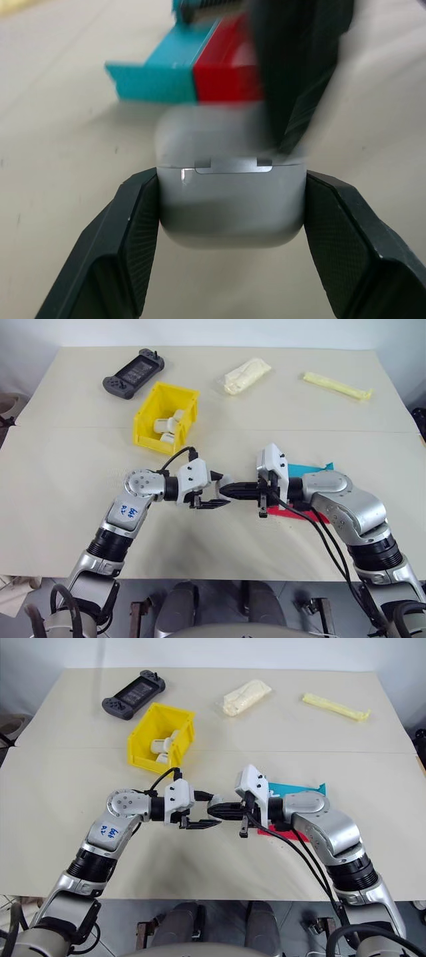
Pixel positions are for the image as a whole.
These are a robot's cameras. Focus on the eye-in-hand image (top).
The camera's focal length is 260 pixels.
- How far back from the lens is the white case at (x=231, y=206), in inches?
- 3.3 inches
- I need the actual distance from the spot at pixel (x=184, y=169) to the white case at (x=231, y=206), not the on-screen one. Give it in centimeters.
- 1.9 centimeters
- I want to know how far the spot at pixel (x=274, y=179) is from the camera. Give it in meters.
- 0.082 meters
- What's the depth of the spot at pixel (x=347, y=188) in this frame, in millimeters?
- 73 millimeters
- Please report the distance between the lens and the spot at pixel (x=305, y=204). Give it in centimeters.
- 8.8 centimeters
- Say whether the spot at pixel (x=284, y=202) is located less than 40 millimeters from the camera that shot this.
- no
